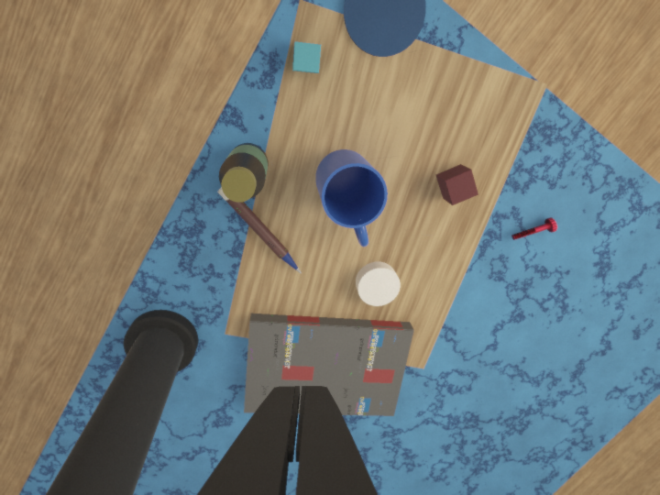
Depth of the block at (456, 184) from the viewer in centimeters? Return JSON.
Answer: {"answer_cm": 47.6}
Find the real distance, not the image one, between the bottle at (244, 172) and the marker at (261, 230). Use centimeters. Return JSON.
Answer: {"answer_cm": 13.5}
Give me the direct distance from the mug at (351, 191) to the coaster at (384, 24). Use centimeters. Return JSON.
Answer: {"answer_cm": 18.1}
